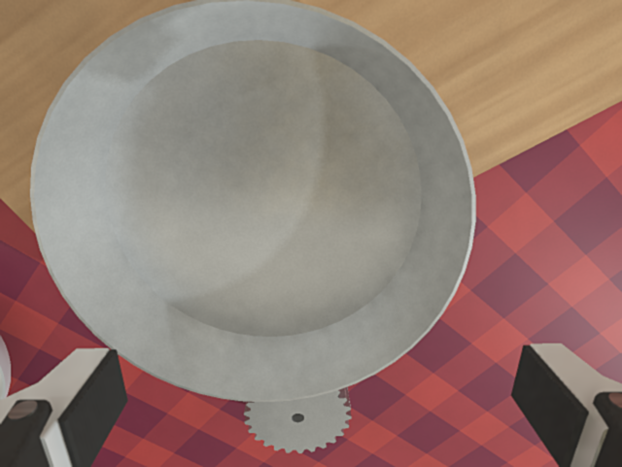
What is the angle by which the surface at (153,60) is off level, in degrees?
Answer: about 69 deg
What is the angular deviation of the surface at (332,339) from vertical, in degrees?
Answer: about 21 deg
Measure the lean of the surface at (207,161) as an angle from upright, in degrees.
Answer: about 90 deg
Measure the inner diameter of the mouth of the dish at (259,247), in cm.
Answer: about 14.1 centimetres
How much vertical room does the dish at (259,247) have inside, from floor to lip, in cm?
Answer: about 3.0 centimetres
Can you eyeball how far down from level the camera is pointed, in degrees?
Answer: about 65 deg
